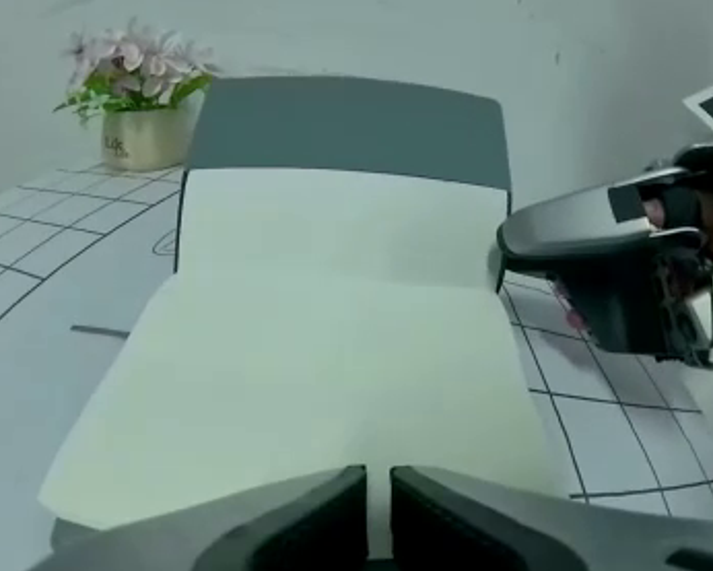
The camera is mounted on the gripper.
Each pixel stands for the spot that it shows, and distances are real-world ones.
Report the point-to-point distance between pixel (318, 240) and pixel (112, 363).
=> The straight-line distance between pixel (318, 240) and pixel (112, 363) is 13.1 cm.
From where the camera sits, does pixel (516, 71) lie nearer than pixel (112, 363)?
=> Nope.
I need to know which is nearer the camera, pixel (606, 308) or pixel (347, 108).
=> Looking at pixel (606, 308) and pixel (347, 108), what sits nearer the lens is pixel (606, 308).
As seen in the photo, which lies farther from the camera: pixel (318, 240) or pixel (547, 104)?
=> Out of pixel (318, 240) and pixel (547, 104), the one further from the camera is pixel (547, 104).
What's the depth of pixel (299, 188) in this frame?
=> The camera is separated from pixel (299, 188) by 18.6 cm.
